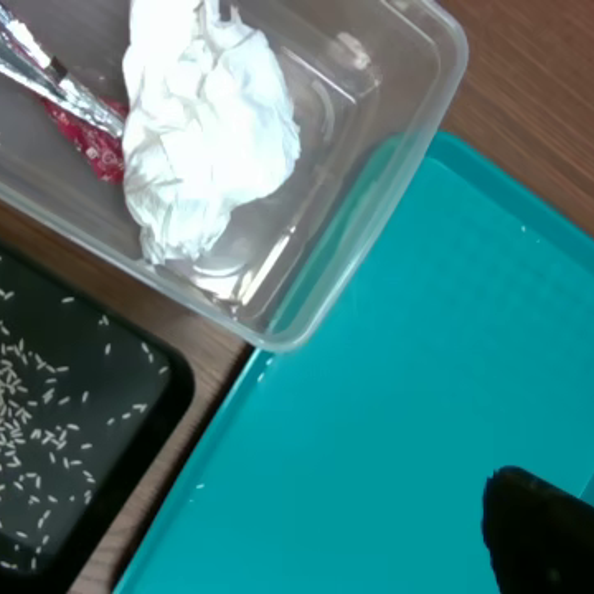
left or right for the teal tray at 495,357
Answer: right
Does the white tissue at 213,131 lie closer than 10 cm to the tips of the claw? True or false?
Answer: false
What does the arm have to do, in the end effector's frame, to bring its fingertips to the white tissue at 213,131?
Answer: 0.010 m to the left / 0.026 m up / 0.234 m forward
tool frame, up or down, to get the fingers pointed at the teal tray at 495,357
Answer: down
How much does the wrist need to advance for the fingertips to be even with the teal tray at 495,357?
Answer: 0.262 m
